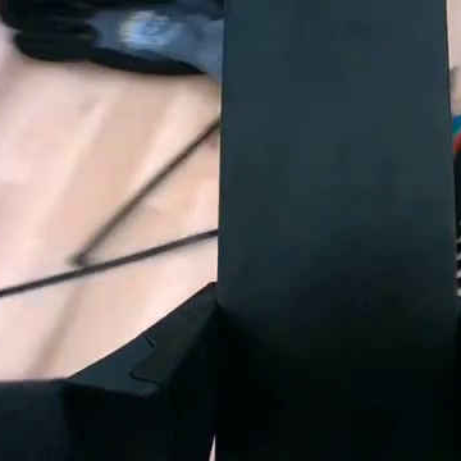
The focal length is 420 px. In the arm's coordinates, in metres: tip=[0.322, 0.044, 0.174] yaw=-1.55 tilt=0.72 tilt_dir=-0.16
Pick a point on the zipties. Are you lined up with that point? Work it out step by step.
Zipties: at (48, 281)
Where the gripper would land if it went straight down: (330, 306)
Offset right in the image ≈ -0.144 m
Offset up in the image ≈ 0.045 m
Image right, in the arm's axes = (cos(yaw), sin(yaw)) = (cos(-1.55), sin(-1.55)) = (0.021, -1.000)
Image up, in the arm's axes = (-sin(yaw), cos(yaw)) = (1.000, 0.021)
Move = offset right × image right + offset up × image up = -0.144 × (0.021, -1.000) + 0.045 × (1.000, 0.021) = (0.042, 0.145) m
Target = tip + move = (0.322, 0.044) + (0.042, 0.145) = (0.364, 0.189) m
Distance to move = √(0.042² + 0.145²) = 0.151 m
Lined up (within 0.02 m)? 0.151 ≥ 0.02, so no
